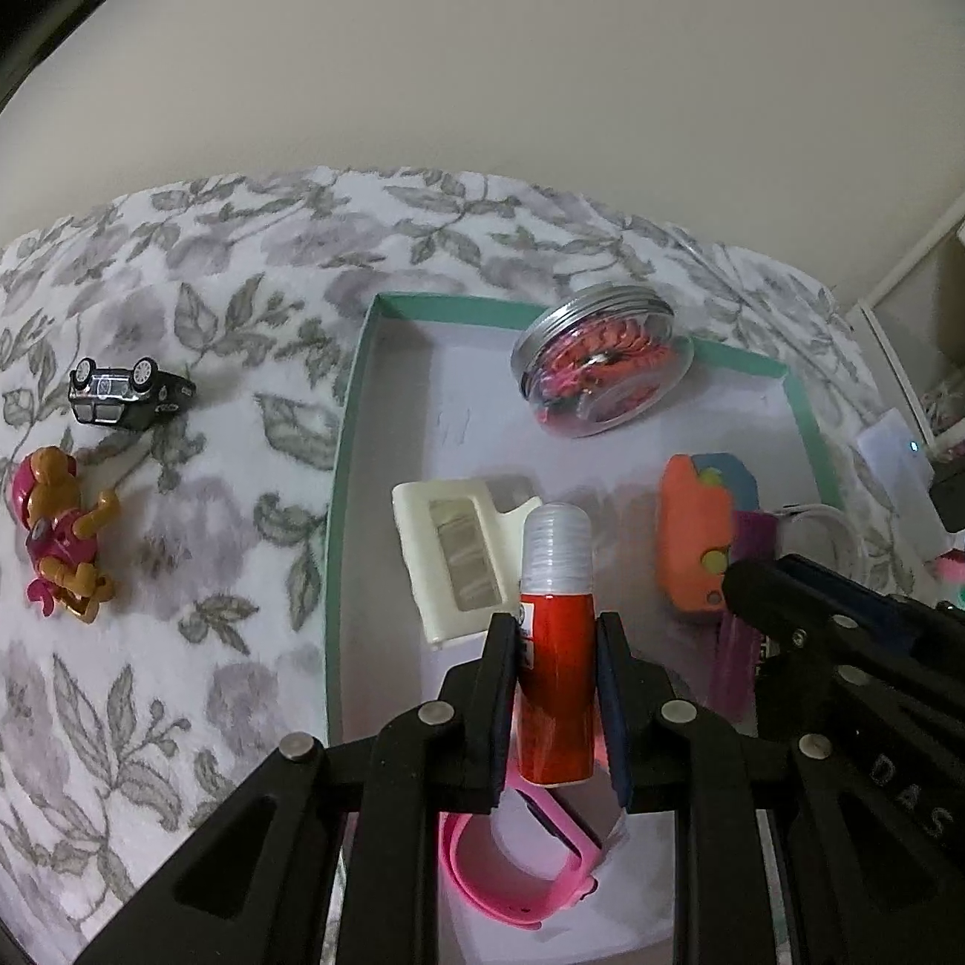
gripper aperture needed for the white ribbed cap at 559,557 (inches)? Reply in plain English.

For the white ribbed cap at 559,557, the width is 0.7 inches.

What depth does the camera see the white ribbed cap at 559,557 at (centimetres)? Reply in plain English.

The camera is separated from the white ribbed cap at 559,557 by 11.9 centimetres.

